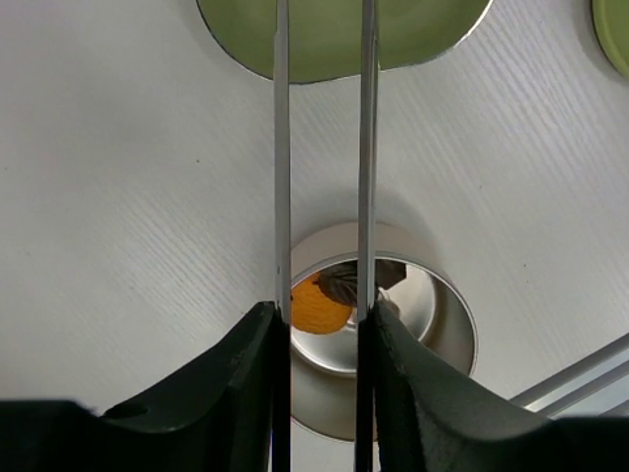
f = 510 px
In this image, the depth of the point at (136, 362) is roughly 13.5 inches.
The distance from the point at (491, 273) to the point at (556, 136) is 3.6 inches.
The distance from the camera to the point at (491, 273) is 12.8 inches.
